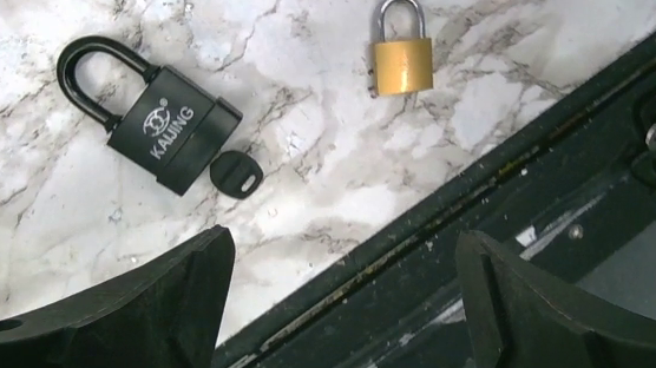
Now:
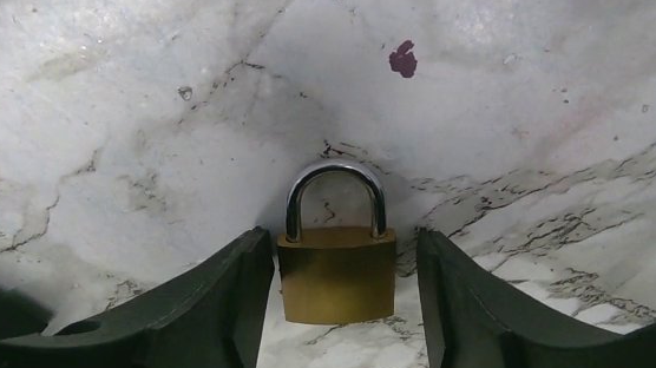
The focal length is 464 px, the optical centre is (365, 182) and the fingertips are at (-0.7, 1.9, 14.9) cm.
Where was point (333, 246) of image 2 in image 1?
[401, 42]
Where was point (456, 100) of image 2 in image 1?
out of view
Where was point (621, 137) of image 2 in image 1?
out of view
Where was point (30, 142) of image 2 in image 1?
out of view
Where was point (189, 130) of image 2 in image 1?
out of view
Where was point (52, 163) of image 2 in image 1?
[253, 8]
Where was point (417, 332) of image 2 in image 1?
[442, 113]
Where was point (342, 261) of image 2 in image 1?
[406, 48]
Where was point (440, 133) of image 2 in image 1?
out of view
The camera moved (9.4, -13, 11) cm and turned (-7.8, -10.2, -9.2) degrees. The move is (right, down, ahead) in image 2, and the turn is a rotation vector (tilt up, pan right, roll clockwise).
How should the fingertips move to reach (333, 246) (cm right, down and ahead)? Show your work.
Same point in image 1: (401, 42)
Lens distortion: small
Without the rotation = (401, 42) rotated by (7.8, 10.2, 9.2) degrees = (520, -21)
Disparity in y = -21 - 246 = -267 px
Pixels from centre = -21 - 182 = -203 px
Depth = (focal length · move down - pixels from centre · move ahead) / disparity = (464 · (-13) - (-203) · 11) / (-267) = (-6032 - (-2233)) / (-267) = -3799 / (-267) = 14.2 cm
Right of the camera = (x - centre x) · depth / focal length = (333 - 365) · 14.2 / 464 = -1.0 cm
Down from the camera = (y - centre y) · depth / focal length = (246 - 182) · 14.2 / 464 = 2.0 cm
From the fingertips = (right, down, depth) - fingertips = (-1.0, 2.0, 14.2) - (-0.7, 1.9, 14.9) = (-0.3, 0.1, -0.7) cm
Would the fingertips close on that exact spot? yes
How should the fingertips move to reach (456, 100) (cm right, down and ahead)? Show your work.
Same point in image 1: out of view, so can't triangulate
Depth by eye ≈ 13.2 cm
Right of the camera = (x - centre x) · depth / focal length = (456 - 365) · 13.2 / 464 = 2.6 cm
Down from the camera = (y - centre y) · depth / focal length = (100 - 182) · 13.2 / 464 = -2.3 cm
From the fingertips = (right, down, depth) - fingertips = (2.6, -2.3, 13.2) - (-0.7, 1.9, 14.9) = (3.3, -4.2, -1.7) cm
Would the fingertips close on that exact spot? no
